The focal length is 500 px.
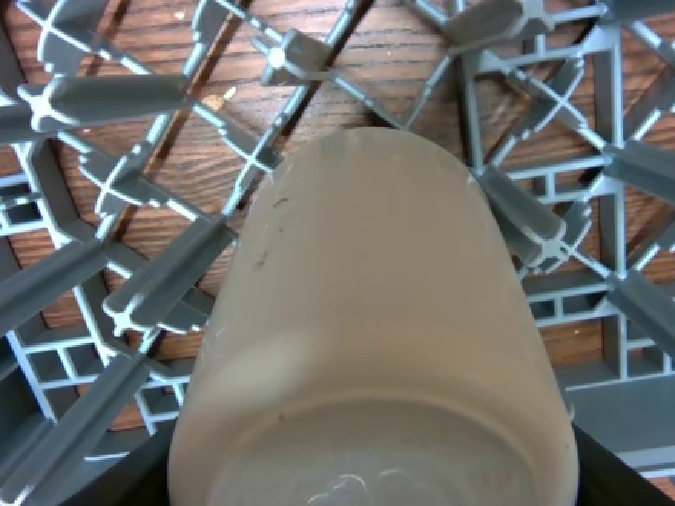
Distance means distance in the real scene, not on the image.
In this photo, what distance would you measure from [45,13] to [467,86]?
5.45 inches

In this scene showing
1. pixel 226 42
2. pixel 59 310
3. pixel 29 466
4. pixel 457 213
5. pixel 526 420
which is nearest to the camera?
pixel 526 420

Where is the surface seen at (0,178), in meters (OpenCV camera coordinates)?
(-0.126, -0.028, 0.194)

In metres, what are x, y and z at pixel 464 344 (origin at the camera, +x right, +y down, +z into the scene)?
(0.015, 0.011, 0.060)

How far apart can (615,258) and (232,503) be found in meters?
0.180

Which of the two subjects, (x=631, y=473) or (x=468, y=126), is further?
(x=468, y=126)

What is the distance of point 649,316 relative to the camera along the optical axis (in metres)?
0.166

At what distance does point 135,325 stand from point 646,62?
0.192 metres

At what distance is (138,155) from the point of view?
0.179 metres

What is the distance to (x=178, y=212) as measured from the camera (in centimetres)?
19.5

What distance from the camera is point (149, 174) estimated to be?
0.205 m

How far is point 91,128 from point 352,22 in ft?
0.356

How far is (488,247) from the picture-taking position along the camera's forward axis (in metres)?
0.082

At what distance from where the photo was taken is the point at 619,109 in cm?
17.1

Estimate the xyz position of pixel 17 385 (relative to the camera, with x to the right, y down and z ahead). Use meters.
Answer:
(-0.140, 0.058, 0.226)

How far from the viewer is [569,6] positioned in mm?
166

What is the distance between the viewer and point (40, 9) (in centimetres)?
16.2

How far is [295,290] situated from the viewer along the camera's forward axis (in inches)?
2.69

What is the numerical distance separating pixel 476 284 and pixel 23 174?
0.188 meters

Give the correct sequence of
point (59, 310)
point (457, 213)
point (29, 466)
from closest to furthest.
1. point (457, 213)
2. point (29, 466)
3. point (59, 310)

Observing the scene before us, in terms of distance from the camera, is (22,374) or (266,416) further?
(22,374)

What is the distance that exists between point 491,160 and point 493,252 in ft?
0.363
